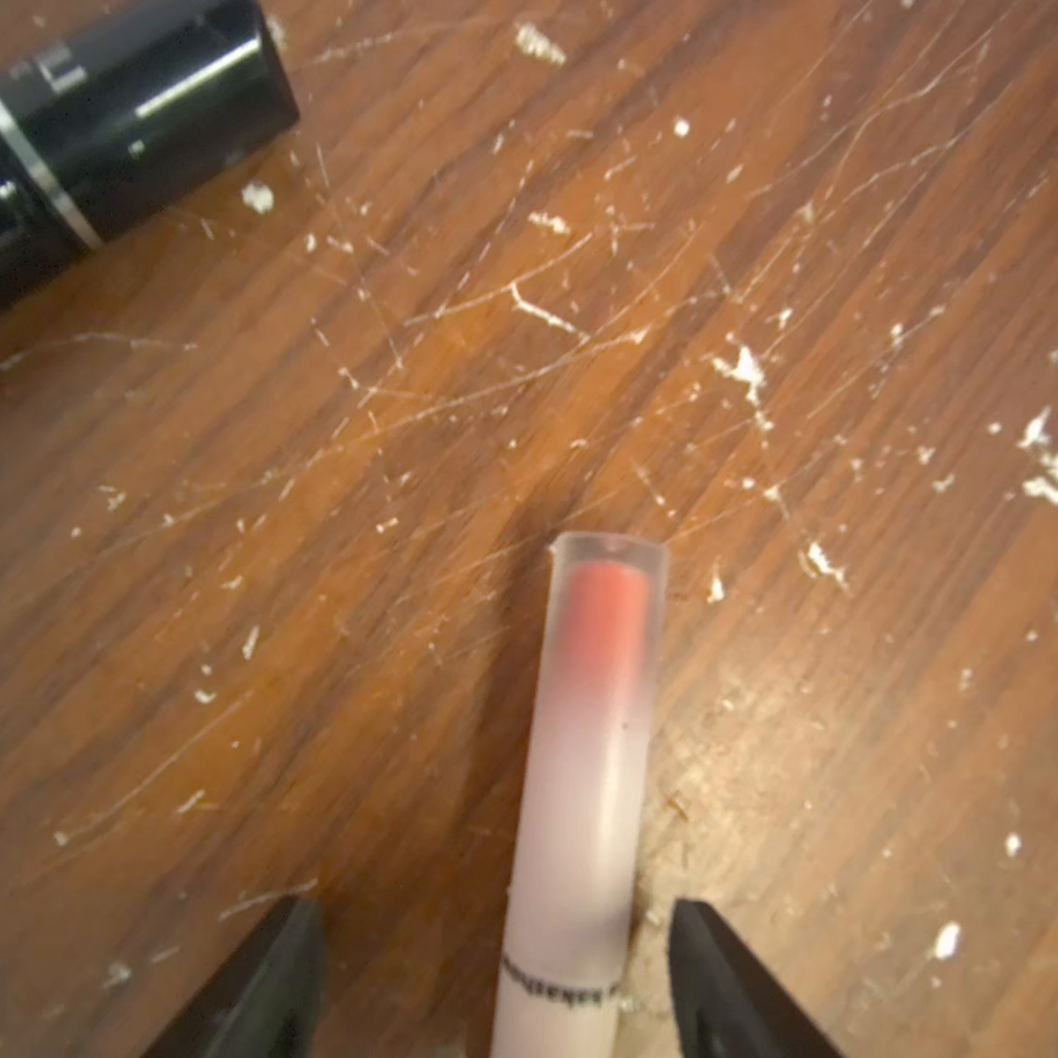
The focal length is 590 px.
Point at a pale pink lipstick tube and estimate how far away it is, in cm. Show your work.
Location: (589, 743)
Endpoints: (523, 792), (641, 807)
Size in pixels = sqrt((641 - 523)^2 + (807 - 792)^2) = 119 px
Real size ≈ 1.8 cm
Distance from the camera = focal length * real size / size in pixels = 590 * 1.8 / 119 = 8.9 cm
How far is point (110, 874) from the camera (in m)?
0.095
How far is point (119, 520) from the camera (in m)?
0.098
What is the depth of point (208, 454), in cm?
10.0
